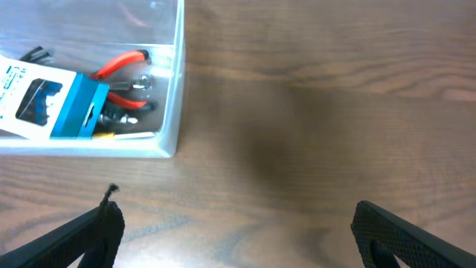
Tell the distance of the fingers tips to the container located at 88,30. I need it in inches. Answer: It measures 14.6 inches.
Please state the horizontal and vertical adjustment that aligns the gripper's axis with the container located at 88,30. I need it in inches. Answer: Shift 8.4 inches to the left and 2.5 inches up.
